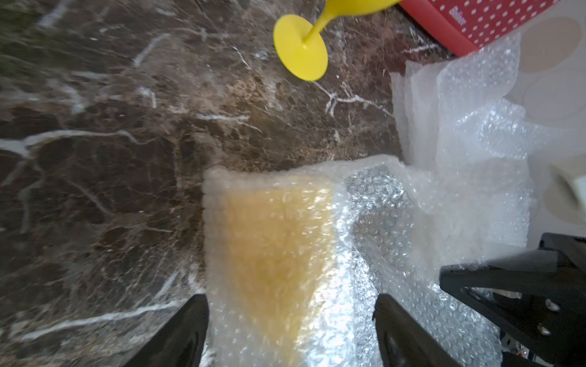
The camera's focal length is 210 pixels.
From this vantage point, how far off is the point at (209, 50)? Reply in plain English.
It's about 8 in away.

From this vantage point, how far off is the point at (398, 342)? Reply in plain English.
It's about 3 in away.

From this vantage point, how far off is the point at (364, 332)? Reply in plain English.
It's about 9 in away.

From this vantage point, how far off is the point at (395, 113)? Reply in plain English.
It's about 12 in away.

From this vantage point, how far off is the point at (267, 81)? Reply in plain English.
It's about 9 in away.

